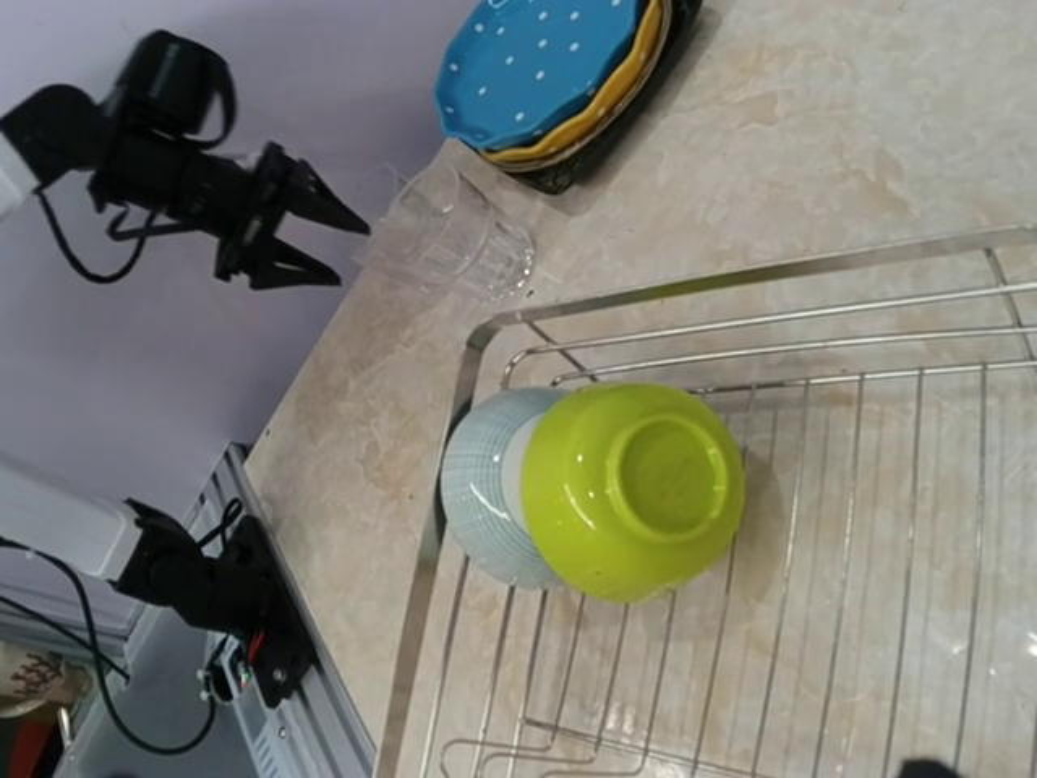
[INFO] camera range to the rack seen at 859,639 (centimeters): 36.1
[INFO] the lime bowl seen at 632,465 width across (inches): 4.1
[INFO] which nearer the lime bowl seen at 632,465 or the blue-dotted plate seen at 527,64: lime bowl
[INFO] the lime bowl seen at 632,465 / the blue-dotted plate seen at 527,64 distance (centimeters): 39.0
